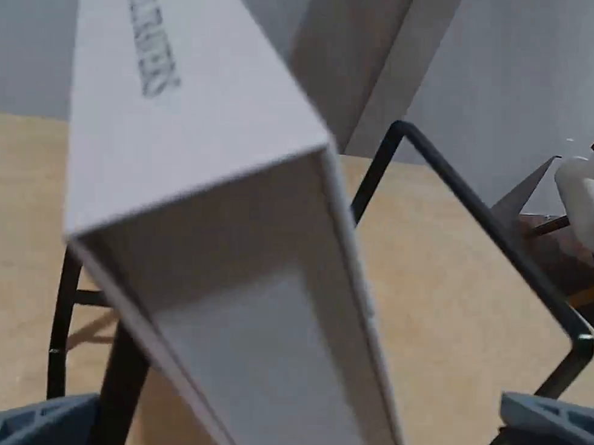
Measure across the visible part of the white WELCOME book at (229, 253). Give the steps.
Physical size ≈ 3.3 cm
Endpoints: (124, 323), (343, 178)
Size in the image = sqrt((343 - 124)^2 + (323 - 178)^2) = 263 px
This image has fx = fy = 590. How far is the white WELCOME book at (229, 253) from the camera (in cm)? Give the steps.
Depth = focal length * physical size / size in the image = 590 * 3.3 / 263 = 7.4 cm
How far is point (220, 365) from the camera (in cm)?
8.6
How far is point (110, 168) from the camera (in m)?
0.072
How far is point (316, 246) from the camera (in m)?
0.076
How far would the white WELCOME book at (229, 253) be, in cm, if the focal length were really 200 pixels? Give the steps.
Depth = focal length * physical size / size in the image = 200 * 3.3 / 263 = 2.5 cm
